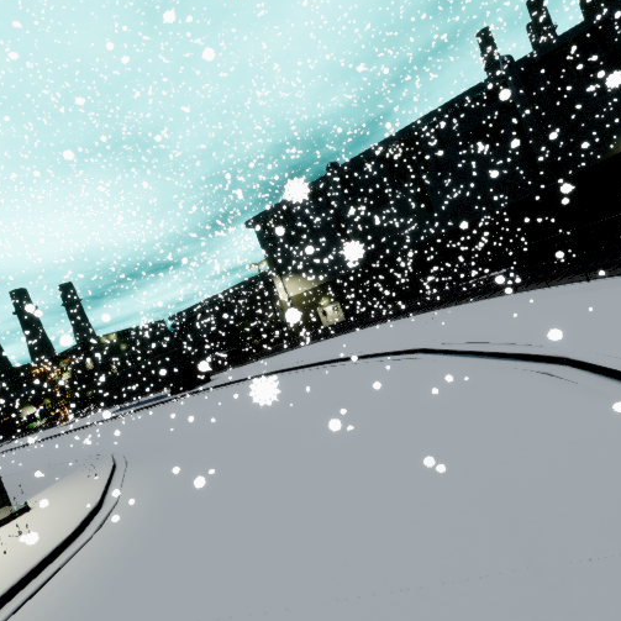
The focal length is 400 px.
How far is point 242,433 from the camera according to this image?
41.5 feet

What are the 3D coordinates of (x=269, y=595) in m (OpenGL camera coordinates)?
(-0.50, -3.46, -4.58)

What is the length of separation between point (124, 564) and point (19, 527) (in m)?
5.16

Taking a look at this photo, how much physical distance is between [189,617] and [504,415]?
6.00m

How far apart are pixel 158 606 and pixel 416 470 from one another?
426cm

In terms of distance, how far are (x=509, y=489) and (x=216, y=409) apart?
16.1 metres

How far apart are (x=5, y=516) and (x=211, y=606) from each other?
1041cm

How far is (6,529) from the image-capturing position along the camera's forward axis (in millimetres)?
10377

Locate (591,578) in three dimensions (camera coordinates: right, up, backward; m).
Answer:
(2.42, -2.34, -3.51)

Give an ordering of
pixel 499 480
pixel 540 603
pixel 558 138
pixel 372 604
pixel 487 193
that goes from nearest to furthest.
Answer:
pixel 540 603
pixel 372 604
pixel 499 480
pixel 558 138
pixel 487 193

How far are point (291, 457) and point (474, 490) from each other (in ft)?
15.0

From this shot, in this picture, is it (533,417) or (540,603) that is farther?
(533,417)

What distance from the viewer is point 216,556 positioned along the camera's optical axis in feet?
19.1

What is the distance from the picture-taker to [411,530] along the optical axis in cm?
495

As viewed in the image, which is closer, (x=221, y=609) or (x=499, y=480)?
(x=221, y=609)

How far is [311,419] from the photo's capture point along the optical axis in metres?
11.5

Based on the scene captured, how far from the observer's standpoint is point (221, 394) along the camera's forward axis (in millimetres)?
24039

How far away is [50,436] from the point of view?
38573mm

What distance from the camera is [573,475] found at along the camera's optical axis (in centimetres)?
501

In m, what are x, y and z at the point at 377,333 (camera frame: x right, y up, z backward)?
(3.74, -1.43, -23.13)

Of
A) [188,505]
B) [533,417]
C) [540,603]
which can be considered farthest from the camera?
[188,505]

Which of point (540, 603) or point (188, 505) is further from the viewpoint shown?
point (188, 505)

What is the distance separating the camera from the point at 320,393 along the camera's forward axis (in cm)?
1448
